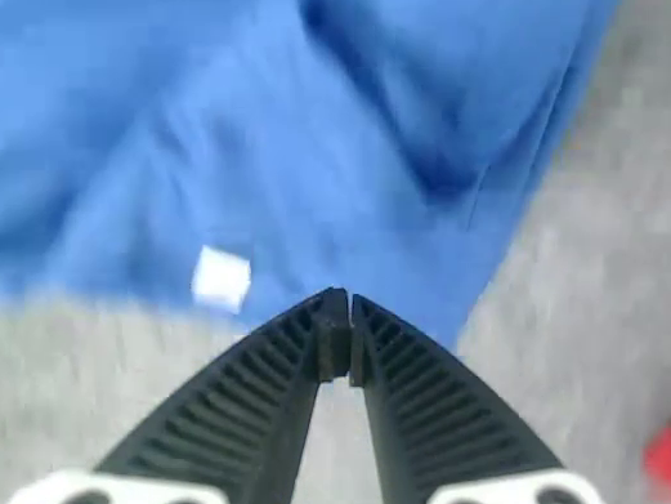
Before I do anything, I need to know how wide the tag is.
0.7 inches
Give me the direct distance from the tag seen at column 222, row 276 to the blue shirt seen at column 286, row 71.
2.6 inches
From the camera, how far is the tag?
7.1 inches
